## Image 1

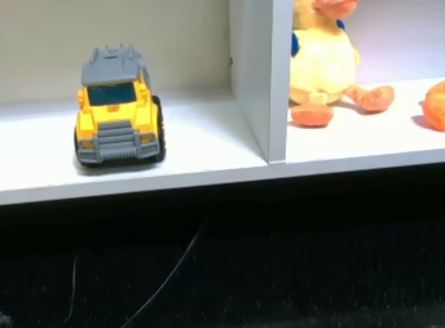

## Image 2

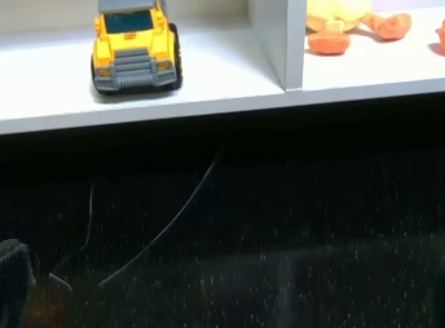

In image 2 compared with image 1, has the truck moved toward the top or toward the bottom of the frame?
toward the top
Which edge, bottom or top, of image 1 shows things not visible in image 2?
top
